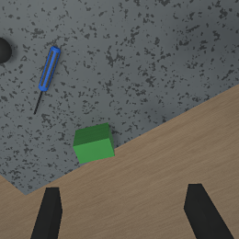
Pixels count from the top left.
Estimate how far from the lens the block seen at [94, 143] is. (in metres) It's 0.381 m away.
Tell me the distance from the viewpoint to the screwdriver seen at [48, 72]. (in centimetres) Close to 35.0 cm.
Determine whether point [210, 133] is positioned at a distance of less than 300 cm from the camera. Yes.
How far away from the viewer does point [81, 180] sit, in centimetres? Depth: 150.7 cm.
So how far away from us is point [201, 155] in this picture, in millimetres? About 1473 mm from the camera.
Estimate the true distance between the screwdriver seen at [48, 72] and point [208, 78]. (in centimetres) It comes to 27.4 cm.
